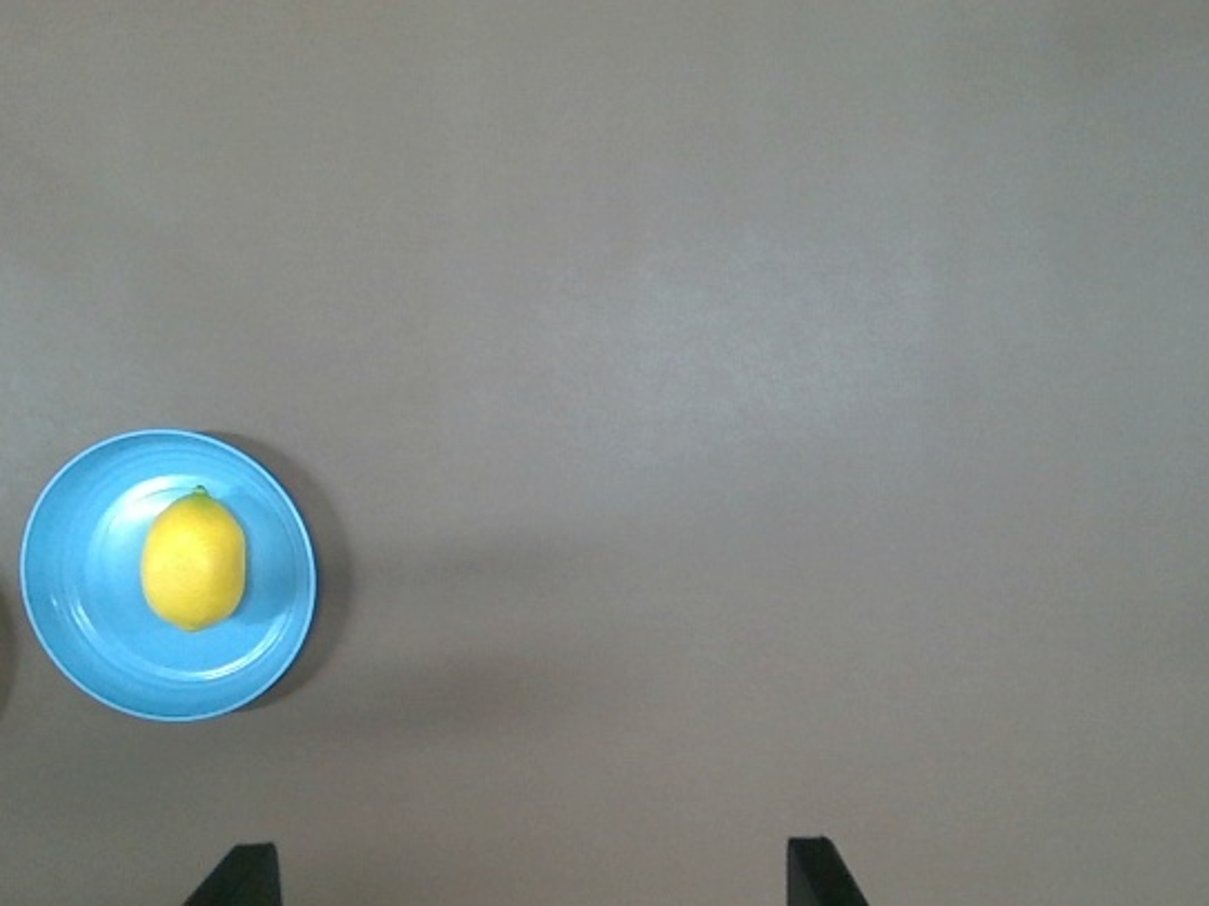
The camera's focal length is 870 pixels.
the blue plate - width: 20.0 centimeters
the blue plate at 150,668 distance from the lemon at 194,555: 11.6 centimeters
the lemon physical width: 7.5 centimeters
